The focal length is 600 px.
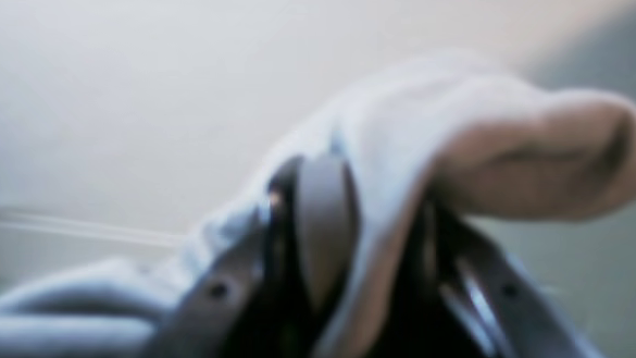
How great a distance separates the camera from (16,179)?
1.831 ft

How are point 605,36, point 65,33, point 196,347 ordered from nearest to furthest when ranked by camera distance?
point 196,347, point 605,36, point 65,33

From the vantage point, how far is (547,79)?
37.9cm

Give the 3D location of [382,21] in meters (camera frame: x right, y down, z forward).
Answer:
(0.042, -0.099, 0.392)

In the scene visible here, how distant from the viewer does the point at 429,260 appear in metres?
0.09

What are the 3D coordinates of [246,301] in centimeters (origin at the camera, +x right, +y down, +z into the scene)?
(-1.0, 1.7, 8.1)

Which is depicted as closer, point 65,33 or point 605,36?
point 605,36

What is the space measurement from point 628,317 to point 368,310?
1.491 feet

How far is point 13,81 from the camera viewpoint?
1.660 feet

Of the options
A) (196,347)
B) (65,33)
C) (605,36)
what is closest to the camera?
(196,347)

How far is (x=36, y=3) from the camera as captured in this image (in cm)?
46.6

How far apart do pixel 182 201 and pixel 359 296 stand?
0.44m

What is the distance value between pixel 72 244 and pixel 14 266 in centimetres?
9.0

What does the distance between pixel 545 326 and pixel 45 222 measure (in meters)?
0.58

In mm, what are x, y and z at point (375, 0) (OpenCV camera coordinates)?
(37, -111, 388)

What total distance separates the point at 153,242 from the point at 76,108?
13.1cm

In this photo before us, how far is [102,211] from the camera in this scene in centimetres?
54.8

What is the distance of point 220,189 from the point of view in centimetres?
49.5

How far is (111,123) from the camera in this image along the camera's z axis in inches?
19.56

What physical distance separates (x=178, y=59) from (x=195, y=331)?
0.40 meters

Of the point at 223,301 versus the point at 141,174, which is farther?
the point at 141,174

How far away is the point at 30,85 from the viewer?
0.50 meters
